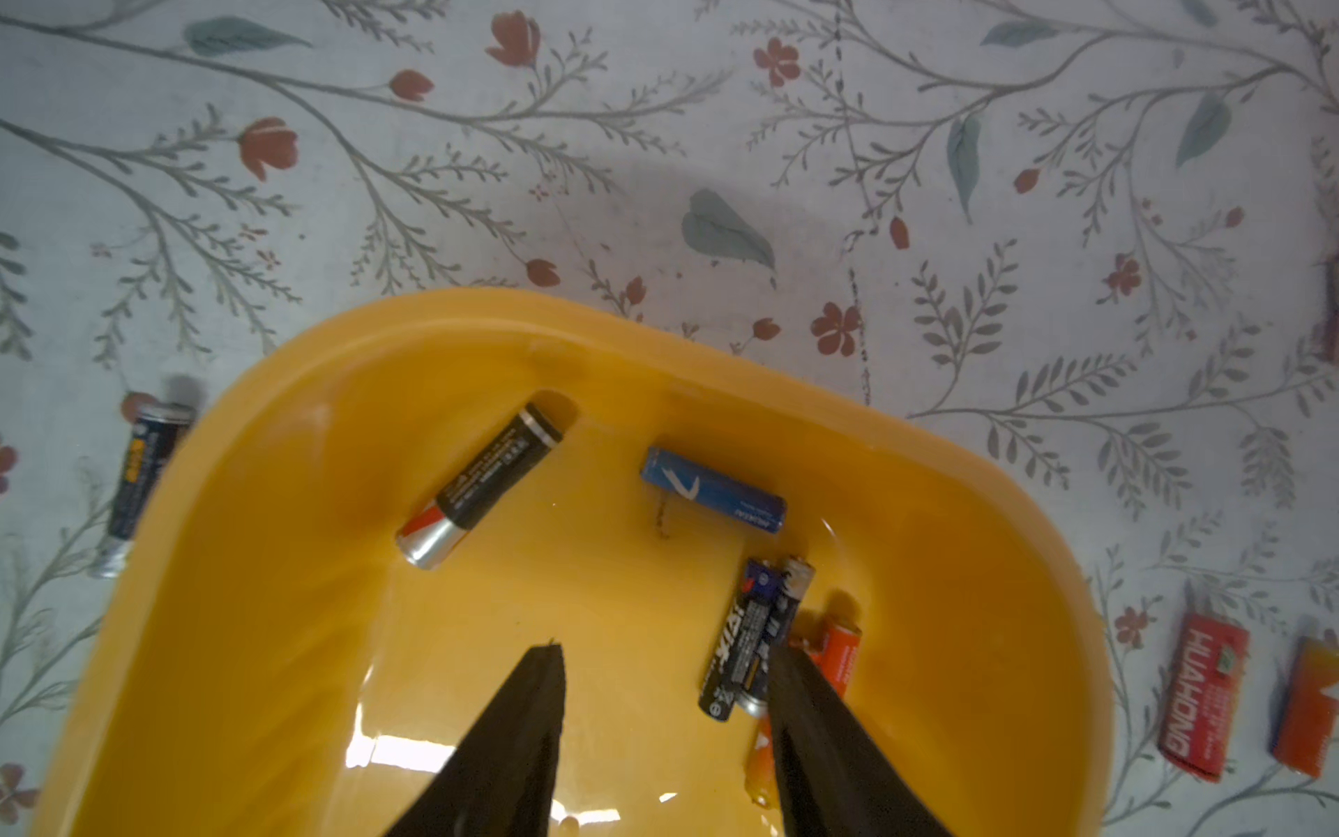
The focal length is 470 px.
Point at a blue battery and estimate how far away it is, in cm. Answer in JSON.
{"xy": [676, 475], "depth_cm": 13.3}
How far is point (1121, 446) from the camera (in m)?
0.17
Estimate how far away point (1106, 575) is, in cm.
16.3
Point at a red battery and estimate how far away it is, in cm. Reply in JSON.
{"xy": [1211, 655], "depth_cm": 15.6}
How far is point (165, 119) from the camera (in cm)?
13.0
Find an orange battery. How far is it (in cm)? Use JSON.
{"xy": [834, 658], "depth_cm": 14.0}
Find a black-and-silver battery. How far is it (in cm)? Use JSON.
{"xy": [425, 538], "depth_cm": 12.2}
